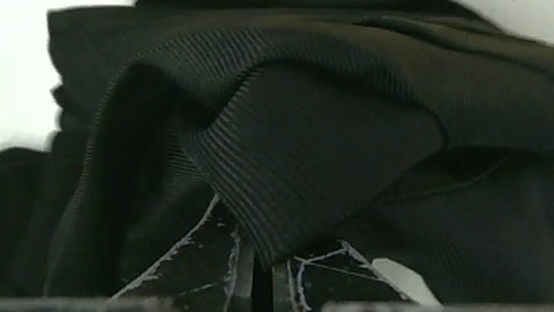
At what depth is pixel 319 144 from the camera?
0.124 m

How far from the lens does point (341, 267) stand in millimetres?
92

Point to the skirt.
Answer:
(79, 196)

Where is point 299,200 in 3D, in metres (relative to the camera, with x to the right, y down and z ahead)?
(0.004, 0.007, 0.114)

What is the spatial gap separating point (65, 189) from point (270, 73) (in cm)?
36.5

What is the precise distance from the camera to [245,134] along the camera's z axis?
0.119 metres

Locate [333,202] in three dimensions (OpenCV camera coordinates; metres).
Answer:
(0.010, 0.008, 0.119)

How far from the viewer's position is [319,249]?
0.323ft

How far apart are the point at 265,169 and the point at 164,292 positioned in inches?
1.51

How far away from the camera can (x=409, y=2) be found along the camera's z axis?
43.9cm

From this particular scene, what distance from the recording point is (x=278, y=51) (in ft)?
0.413

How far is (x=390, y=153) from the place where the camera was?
0.439 feet

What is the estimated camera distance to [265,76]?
0.125 metres

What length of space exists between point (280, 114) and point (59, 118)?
0.400 metres
